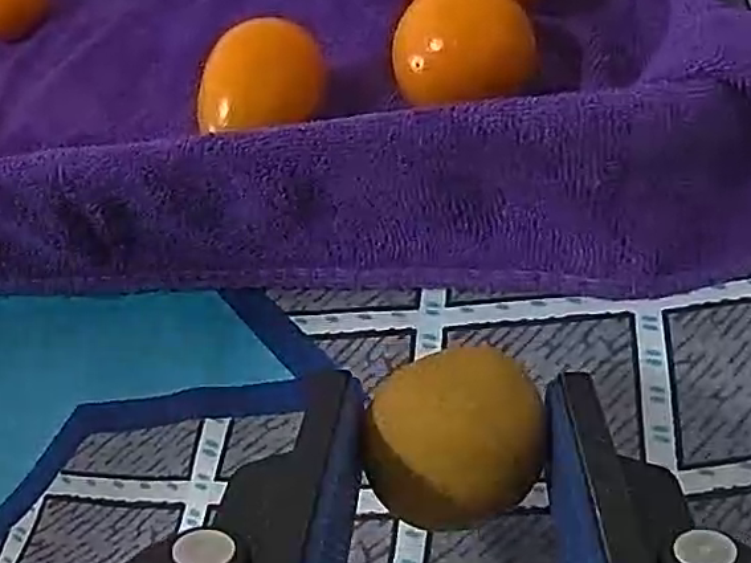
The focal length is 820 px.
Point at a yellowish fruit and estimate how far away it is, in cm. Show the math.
Position in the image: (454, 432)
Endpoints: (422, 359), (486, 518)
Size in pixels = √((486 - 422)² + (518 - 359)²) = 171 px
Actual size ≈ 2.4 cm
Depth = focal length × actual size / size in pixels = 820 × 2.4 / 171 = 11.5 cm
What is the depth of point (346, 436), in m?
0.103
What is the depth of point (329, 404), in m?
0.106
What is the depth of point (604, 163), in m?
0.143
